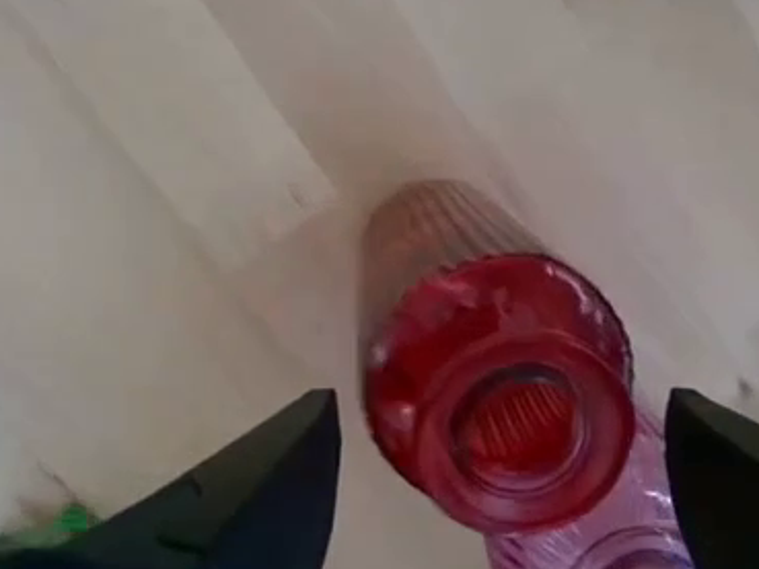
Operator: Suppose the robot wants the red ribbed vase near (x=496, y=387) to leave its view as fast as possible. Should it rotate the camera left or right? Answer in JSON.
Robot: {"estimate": "left"}
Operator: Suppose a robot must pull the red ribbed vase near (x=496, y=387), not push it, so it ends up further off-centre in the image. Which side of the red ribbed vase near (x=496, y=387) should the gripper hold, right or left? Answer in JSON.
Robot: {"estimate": "right"}
